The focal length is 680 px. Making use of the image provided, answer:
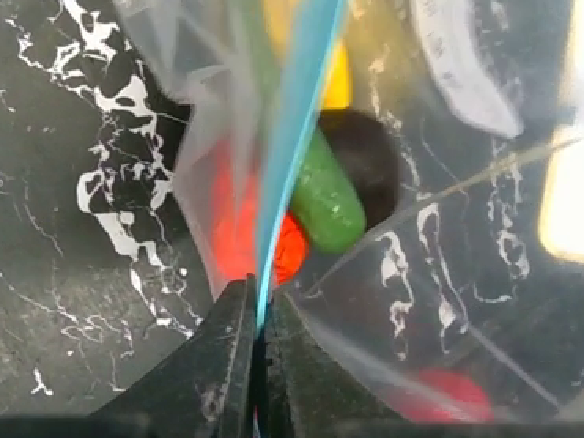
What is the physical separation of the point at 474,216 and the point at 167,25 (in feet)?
0.79

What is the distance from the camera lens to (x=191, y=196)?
0.37 meters

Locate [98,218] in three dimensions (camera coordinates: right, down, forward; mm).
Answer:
(-98, 0, 341)

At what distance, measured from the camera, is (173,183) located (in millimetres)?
361

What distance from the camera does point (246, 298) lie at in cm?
13.0

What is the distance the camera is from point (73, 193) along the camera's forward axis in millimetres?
334

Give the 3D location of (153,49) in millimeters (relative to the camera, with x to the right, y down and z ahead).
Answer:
(-73, -88, 352)

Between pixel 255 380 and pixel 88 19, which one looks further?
pixel 88 19

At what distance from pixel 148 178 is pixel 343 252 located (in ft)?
0.42

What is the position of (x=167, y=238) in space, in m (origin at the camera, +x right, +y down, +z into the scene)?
(-0.067, 0.010, 0.361)

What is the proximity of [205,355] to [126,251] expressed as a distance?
260 mm

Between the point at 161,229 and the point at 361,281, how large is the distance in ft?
0.45

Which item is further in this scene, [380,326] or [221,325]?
[380,326]

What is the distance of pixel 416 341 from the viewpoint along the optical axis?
454 mm

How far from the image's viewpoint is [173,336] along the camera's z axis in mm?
365

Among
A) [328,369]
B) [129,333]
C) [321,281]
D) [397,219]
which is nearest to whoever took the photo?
[328,369]

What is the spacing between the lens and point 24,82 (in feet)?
1.05

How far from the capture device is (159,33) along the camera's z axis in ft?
1.16

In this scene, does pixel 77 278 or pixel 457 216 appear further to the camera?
pixel 457 216

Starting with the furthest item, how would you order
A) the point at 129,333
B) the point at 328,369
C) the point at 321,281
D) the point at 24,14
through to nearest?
the point at 321,281 > the point at 129,333 > the point at 24,14 > the point at 328,369

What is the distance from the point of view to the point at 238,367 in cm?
9.8

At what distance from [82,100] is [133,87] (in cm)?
2.7

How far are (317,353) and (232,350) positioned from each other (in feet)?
0.04
